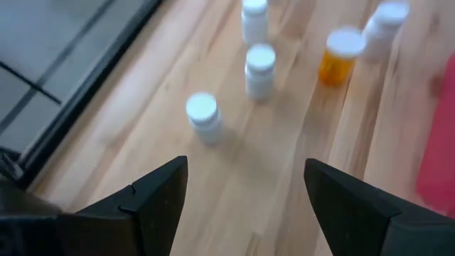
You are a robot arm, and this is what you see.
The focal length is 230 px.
With x set to the pill bottle at (346, 42)'s center column, would img[:, :x] contain the white bottle at (261, 56)'s center? yes
If I exchange the positions of the white bottle at (261, 56) and the pill bottle at (346, 42), which way does the white bottle at (261, 56) travel in this photo, right or left? right
